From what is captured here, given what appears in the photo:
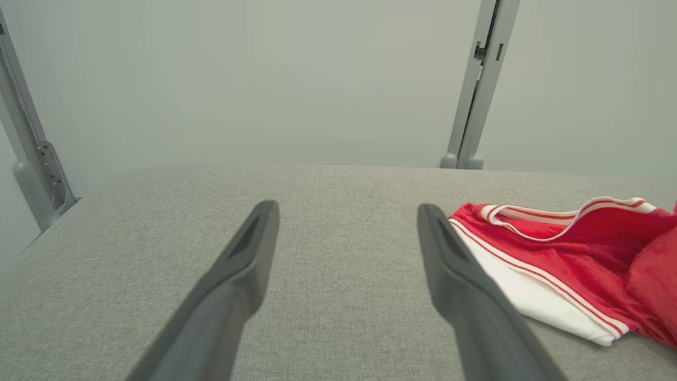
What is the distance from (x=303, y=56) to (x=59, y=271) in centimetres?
59.1

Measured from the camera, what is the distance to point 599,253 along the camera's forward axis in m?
0.31

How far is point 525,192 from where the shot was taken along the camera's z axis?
0.44m

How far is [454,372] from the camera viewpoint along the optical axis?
0.23 m

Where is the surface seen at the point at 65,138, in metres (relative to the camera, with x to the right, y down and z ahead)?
(-0.654, -0.124, 0.810)

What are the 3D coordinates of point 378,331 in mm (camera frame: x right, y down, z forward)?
(29, 104, 253)

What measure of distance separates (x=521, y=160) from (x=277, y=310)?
811 mm

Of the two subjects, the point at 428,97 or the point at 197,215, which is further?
the point at 428,97

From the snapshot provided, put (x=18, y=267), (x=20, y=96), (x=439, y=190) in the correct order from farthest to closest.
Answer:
1. (x=20, y=96)
2. (x=439, y=190)
3. (x=18, y=267)

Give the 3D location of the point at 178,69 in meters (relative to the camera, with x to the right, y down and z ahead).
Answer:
(-0.343, -0.260, 0.740)

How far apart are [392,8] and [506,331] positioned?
745 millimetres

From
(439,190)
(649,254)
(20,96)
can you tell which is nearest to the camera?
(649,254)

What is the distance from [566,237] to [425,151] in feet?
1.82

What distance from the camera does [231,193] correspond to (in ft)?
1.34

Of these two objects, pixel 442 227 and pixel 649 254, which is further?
pixel 649 254

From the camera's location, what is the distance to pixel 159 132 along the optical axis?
81.1 centimetres

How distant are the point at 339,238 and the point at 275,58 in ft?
1.75

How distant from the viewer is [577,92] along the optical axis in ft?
2.58

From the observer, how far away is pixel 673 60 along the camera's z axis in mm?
747

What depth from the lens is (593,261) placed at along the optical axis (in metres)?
0.30

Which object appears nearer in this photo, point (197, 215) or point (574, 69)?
point (197, 215)

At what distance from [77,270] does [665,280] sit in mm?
477

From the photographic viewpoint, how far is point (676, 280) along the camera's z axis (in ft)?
0.79
